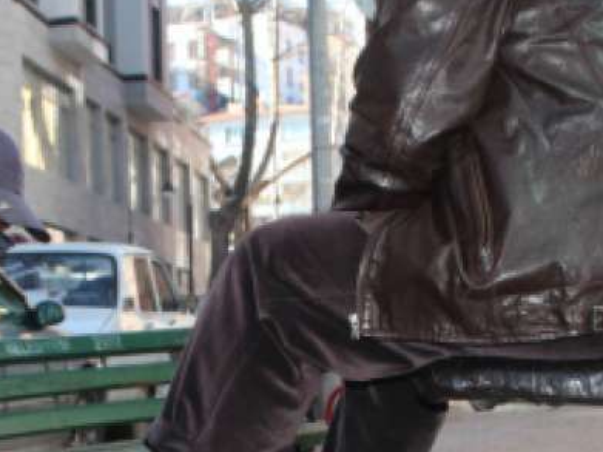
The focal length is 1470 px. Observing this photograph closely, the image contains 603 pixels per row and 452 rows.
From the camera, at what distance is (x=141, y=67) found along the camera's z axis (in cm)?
4190

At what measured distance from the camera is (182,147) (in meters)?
51.3

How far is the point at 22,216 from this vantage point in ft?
9.43

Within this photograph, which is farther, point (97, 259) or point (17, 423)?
point (97, 259)

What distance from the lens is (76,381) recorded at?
725 centimetres

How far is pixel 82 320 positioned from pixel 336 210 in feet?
27.3

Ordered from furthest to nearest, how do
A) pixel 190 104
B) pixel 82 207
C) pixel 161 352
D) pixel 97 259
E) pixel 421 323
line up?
pixel 190 104 > pixel 82 207 > pixel 97 259 > pixel 161 352 > pixel 421 323

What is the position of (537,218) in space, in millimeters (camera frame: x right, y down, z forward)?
(382, -12, 2441)

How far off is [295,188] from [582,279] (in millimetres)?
70124

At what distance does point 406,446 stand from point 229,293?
1.49ft

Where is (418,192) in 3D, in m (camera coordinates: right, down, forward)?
(0.20, -0.06, 2.51)

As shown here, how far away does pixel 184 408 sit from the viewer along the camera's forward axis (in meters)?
2.77

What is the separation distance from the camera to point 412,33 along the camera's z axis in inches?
97.2

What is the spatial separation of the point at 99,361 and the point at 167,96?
3694 cm

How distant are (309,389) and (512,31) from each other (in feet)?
2.50

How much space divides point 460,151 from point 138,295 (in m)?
9.30

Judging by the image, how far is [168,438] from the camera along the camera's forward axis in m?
2.76

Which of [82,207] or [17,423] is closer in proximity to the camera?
[17,423]

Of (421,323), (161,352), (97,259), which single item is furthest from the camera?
(97,259)

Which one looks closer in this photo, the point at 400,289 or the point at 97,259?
the point at 400,289

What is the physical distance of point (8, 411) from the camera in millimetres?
7087

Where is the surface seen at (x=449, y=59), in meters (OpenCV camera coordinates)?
(0.24, -0.27, 2.46)

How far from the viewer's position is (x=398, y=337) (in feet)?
8.15
